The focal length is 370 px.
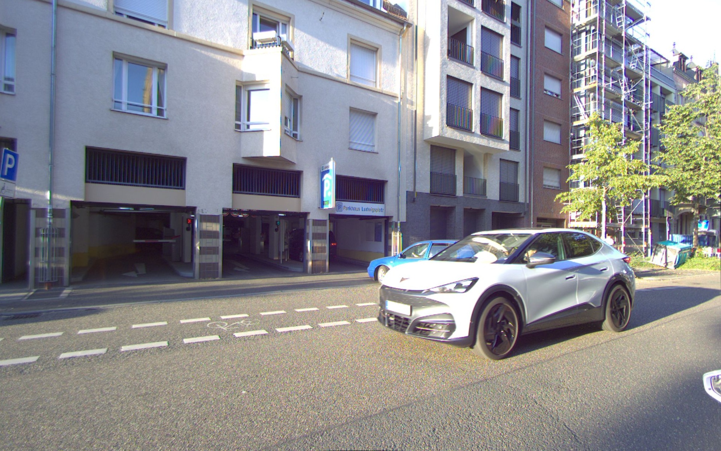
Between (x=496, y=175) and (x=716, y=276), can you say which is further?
(x=496, y=175)

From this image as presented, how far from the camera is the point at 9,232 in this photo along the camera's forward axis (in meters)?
11.2

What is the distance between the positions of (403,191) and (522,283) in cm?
1228

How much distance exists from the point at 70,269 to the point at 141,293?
5.07 m

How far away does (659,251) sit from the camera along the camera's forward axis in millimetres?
20270

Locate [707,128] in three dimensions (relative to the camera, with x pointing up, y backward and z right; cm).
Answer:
(528, -2038, 1898)

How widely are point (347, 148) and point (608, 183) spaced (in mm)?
10409

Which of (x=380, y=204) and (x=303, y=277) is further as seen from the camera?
(x=380, y=204)

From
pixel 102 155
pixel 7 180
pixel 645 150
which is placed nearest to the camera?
pixel 7 180

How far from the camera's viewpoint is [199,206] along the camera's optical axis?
39.3 feet

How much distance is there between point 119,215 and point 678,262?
3158cm

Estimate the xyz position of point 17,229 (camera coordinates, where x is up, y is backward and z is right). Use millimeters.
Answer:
(-48, -12374, -11573)

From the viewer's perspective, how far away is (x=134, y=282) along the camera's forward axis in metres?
10.4

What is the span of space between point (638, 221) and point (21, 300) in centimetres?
3193

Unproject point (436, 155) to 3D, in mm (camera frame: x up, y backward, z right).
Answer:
(3390, -17931, 3580)

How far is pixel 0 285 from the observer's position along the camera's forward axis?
958cm

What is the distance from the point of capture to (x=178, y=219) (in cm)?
1856

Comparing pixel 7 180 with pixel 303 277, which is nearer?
pixel 7 180

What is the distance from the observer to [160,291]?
9.51 metres

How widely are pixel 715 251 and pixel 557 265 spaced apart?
83.3 ft

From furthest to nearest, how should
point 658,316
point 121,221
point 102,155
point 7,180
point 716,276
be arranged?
1. point 121,221
2. point 716,276
3. point 102,155
4. point 7,180
5. point 658,316

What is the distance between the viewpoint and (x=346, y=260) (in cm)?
1851

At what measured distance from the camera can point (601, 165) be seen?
49.4ft
